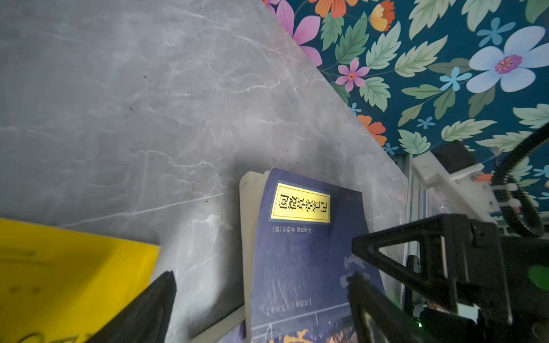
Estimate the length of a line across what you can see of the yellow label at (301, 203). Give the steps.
Actual size: about 3.1 cm
Opposite edges: (300, 220), (303, 189)
Size in the image = sqrt((303 - 300)^2 + (220 - 189)^2) = 31 px
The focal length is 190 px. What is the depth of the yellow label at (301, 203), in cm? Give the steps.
Depth = focal length * actual size / size in the image = 190 * 3.1 / 31 = 19.0 cm
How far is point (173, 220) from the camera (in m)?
0.163
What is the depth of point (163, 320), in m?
0.083
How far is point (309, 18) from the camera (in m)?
0.341
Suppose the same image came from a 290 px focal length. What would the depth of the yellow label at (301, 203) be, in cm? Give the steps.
Depth = focal length * actual size / size in the image = 290 * 3.1 / 31 = 29.0 cm
